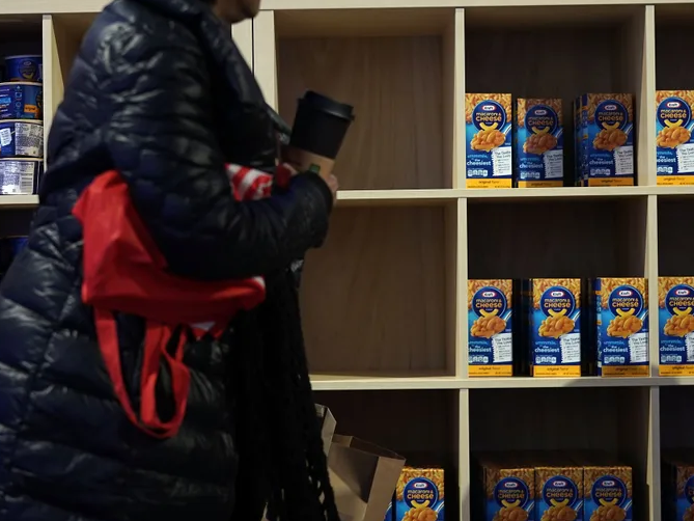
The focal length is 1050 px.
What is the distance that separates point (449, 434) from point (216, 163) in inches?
76.7

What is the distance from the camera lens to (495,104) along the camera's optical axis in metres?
2.70

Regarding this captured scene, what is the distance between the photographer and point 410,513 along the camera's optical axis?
2.68 metres

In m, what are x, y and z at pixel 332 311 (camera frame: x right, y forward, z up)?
(-0.04, 3.05, -0.15)

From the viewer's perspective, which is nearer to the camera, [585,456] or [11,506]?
[11,506]

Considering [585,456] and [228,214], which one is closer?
[228,214]

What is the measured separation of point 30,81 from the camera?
8.79 ft

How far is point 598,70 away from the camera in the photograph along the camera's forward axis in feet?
10.2

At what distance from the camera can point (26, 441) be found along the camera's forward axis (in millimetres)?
1232

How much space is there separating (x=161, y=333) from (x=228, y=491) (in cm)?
22

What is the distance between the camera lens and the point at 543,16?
283cm

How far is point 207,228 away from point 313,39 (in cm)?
195

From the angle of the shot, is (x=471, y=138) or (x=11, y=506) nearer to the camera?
(x=11, y=506)

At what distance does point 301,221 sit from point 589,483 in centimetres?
166

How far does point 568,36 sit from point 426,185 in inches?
23.6

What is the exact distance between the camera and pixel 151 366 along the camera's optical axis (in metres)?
1.25

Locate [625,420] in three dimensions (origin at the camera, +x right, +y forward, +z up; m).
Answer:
(0.78, 2.99, -0.45)

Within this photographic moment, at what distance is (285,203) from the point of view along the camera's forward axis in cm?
130

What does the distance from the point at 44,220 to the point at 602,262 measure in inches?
83.1

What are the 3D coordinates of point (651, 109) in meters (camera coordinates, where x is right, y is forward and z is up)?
(0.77, 2.68, 0.38)

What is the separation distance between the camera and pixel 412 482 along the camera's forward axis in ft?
8.80
